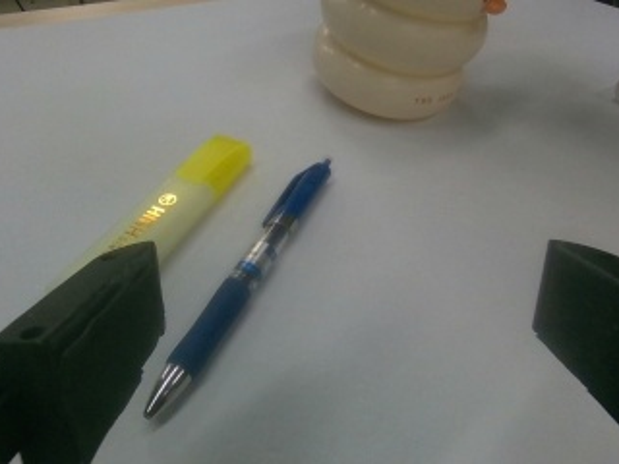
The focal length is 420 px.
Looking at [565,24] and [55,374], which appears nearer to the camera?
[55,374]

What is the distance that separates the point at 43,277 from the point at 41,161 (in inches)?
3.15

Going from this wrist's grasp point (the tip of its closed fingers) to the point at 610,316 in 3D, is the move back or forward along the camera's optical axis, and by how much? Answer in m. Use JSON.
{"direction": "back", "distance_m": 0.043}

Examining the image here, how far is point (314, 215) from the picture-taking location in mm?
204

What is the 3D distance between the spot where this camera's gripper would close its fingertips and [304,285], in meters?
0.063

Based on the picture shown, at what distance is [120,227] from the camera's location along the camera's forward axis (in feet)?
0.550

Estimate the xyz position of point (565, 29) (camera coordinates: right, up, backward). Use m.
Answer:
(0.261, 0.206, -0.426)

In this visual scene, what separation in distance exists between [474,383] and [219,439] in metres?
0.090

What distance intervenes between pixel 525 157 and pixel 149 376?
0.780 feet

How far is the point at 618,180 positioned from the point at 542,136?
0.170 feet

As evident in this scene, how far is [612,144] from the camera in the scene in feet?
0.905

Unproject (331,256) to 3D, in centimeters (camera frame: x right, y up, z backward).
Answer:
(1.0, -1.1, -18.6)

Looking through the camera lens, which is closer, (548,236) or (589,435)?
(589,435)

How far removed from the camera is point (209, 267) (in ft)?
0.577

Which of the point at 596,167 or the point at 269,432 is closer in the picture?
the point at 269,432

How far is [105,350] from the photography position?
0.068m

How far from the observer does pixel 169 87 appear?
0.277m

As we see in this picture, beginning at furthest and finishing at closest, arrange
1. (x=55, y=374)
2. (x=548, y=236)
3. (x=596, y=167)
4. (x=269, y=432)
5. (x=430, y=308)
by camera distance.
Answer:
1. (x=596, y=167)
2. (x=548, y=236)
3. (x=430, y=308)
4. (x=269, y=432)
5. (x=55, y=374)

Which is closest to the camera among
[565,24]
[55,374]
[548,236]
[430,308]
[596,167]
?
[55,374]

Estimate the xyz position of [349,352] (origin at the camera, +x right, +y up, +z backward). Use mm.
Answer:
(15, -44, -154)

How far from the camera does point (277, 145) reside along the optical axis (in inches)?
9.49

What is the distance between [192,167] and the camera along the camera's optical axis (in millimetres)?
199

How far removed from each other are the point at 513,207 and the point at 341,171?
3.65 inches

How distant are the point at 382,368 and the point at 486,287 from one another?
6.4 cm

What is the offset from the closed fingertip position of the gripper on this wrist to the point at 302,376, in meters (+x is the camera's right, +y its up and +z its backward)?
(-0.012, -0.043, -0.033)

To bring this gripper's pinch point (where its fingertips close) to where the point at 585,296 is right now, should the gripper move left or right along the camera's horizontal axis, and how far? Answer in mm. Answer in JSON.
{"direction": "right", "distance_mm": 41}

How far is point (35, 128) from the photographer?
0.769 feet
